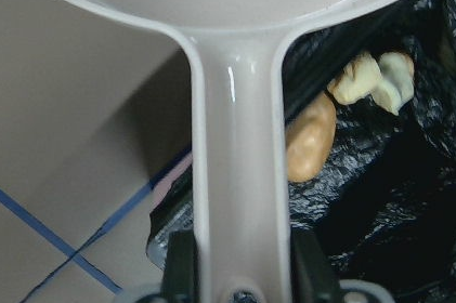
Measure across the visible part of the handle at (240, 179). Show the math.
Actual size ≈ 8.4 cm
Edges: (235, 35), (245, 289)
Size in the image = √((245 − 235)² + (289 − 35)²) = 254 px
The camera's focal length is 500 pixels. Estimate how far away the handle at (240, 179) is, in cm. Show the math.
Depth = focal length × actual size ÷ size in the image = 500 × 8.4 ÷ 254 = 16.5 cm
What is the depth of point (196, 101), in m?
0.165
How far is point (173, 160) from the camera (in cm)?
49.1
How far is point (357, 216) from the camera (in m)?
0.504
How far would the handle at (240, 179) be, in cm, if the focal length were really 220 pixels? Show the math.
Depth = focal length × actual size ÷ size in the image = 220 × 8.4 ÷ 254 = 7.3 cm
